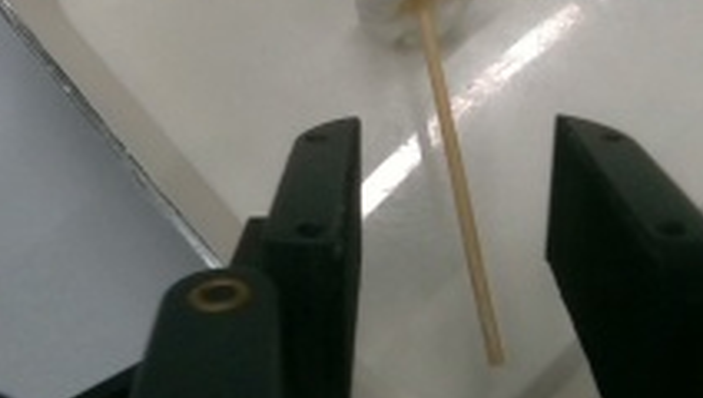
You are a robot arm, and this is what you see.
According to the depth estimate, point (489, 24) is 14.4 cm from the camera.
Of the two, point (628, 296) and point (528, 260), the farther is point (528, 260).
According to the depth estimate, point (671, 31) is 14.4 cm from the camera.
